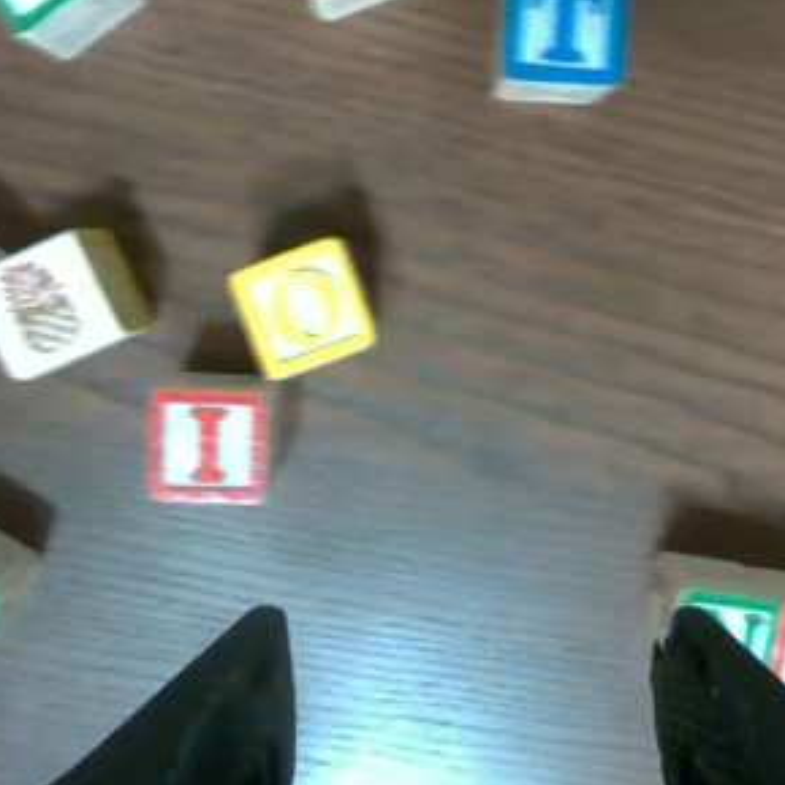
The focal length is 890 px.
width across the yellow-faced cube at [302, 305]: 0.03 meters
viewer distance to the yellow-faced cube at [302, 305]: 0.23 meters
